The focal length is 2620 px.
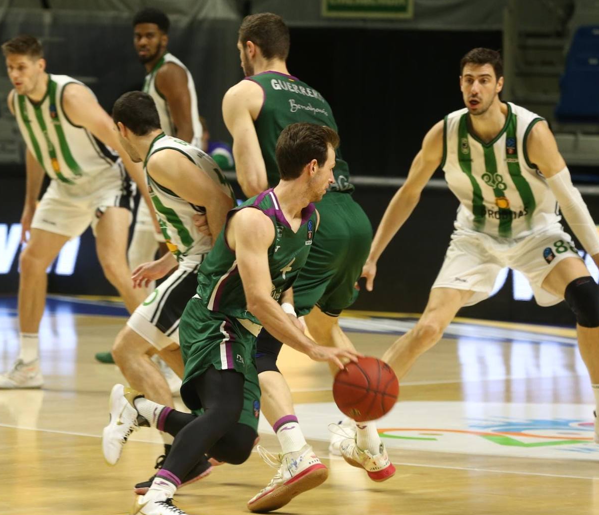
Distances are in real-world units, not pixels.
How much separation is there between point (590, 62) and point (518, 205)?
19.5 meters

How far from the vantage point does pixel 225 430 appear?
9.30 meters

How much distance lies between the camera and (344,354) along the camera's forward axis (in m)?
8.93

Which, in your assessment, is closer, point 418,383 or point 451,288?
point 451,288

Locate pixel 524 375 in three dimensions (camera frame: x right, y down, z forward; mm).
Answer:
(1494, 787, 17446)

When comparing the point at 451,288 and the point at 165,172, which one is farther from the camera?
the point at 451,288

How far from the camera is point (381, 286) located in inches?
937

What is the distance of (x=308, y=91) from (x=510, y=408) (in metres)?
3.99

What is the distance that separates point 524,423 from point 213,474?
3.00 metres

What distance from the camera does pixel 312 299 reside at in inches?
428

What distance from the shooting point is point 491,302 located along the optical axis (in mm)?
23181

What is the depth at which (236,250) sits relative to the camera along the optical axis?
9266mm

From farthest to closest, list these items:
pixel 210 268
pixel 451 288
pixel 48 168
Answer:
pixel 48 168, pixel 451 288, pixel 210 268

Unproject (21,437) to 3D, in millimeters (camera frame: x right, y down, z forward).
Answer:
(-1342, 868, 12648)

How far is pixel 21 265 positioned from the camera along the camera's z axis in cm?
1578

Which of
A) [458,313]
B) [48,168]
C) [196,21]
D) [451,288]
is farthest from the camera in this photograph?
[196,21]

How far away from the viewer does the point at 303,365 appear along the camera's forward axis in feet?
60.6

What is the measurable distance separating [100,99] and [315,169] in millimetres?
21947

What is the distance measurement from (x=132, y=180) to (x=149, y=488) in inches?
271

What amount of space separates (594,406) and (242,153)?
5.10 m

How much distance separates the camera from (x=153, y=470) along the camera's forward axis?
36.9 feet

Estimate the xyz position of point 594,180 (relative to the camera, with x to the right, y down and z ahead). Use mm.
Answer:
(2920, -763, 25933)

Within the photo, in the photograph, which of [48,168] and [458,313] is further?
[458,313]
